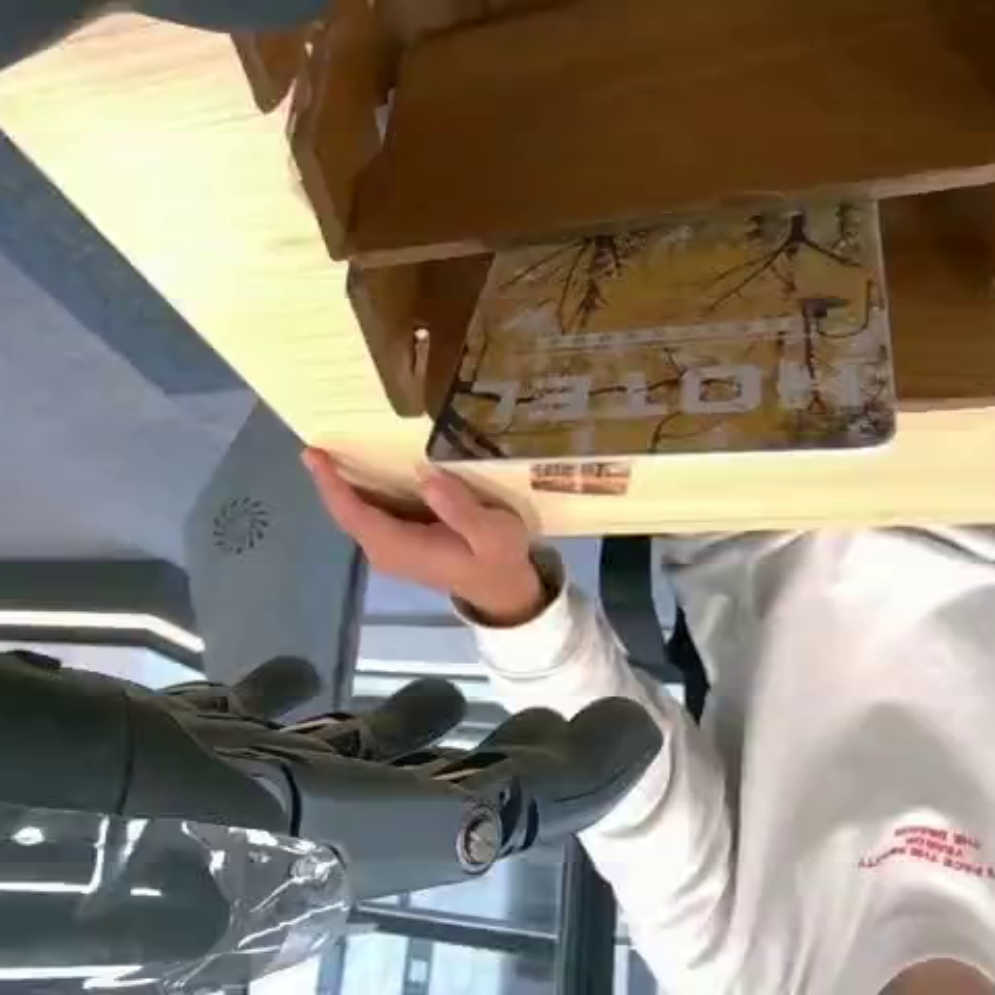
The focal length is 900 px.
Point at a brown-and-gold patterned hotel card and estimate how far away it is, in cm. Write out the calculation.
Pixel: (672, 334)
Edges: (467, 340), (889, 322)
Size in pixels = sqrt((889 - 467)**2 + (340 - 322)**2) = 422 px
Physical size ~ 5.3 cm
Depth = focal length * physical size / size in pixels = 900 * 5.3 / 422 = 11.3 cm
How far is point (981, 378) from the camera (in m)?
0.130
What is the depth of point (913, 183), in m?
0.117
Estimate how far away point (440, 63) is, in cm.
16.2
